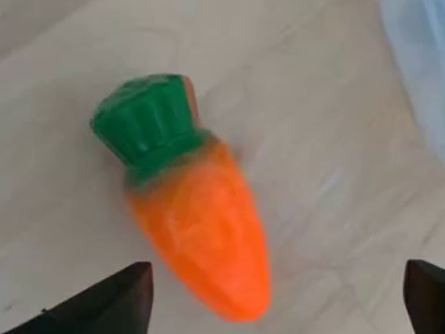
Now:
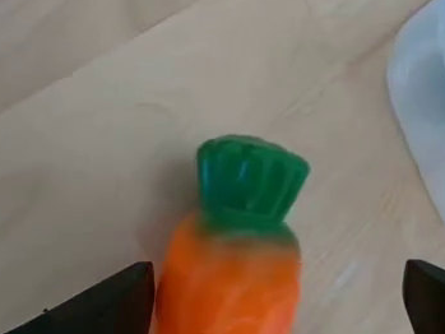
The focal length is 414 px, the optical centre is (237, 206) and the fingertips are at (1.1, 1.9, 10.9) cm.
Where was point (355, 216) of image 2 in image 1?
[342, 131]
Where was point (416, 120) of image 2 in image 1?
[404, 42]
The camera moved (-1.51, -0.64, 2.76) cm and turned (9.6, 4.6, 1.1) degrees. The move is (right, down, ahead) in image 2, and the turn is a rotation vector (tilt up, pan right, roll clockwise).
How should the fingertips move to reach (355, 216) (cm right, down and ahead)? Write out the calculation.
Match in image 1: (342, 131)
Lens distortion: small
Without the rotation = (342, 131) rotated by (-9.6, -4.6, -1.1) degrees = (305, 200)
Shift in x = 305 - 355 = -50 px
Pixels from centre = 305 - 237 = 68 px
Depth = (focal length · move right - pixels from centre · move ahead) / shift = (414 · (-1.51) - 68 · 2.76) / (-50) = (-625.14 - 187.68) / (-50) = -812.82 / (-50) = 16.3 cm
Right of the camera = (x - centre x) · depth / focal length = (355 - 237) · 16.3 / 414 = 4.6 cm
Down from the camera = (y - centre y) · depth / focal length = (216 - 206) · 16.3 / 414 = 0.4 cm
Offset = (right, down, depth) - fingertips = (4.6, 0.4, 16.3) - (1.1, 1.9, 10.9) = (3.5, -1.5, 5.4) cm
Would closing now pinch that exact spot? no
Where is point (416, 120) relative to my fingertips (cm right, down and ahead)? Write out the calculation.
Match in image 1: (404, 42)
Lens distortion: small
Without the rotation = (404, 42) rotated by (-9.6, -4.6, -1.1) degrees = (357, 119)
Shift in x = 357 - 416 = -59 px
Pixels from centre = 357 - 237 = 120 px
Depth = (focal length · move right - pixels from centre · move ahead) / shift = (414 · (-1.51) - 120 · 2.76) / (-59) = (-625.14 - 331.2) / (-59) = -956.34 / (-59) = 16.2 cm
Right of the camera = (x - centre x) · depth / focal length = (416 - 237) · 16.2 / 414 = 7.0 cm
Down from the camera = (y - centre y) · depth / focal length = (120 - 206) · 16.2 / 414 = -3.4 cm
Offset = (right, down, depth) - fingertips = (7.0, -3.4, 16.2) - (1.1, 1.9, 10.9) = (5.9, -5.3, 5.3) cm
Would closing now pinch that exact spot? no
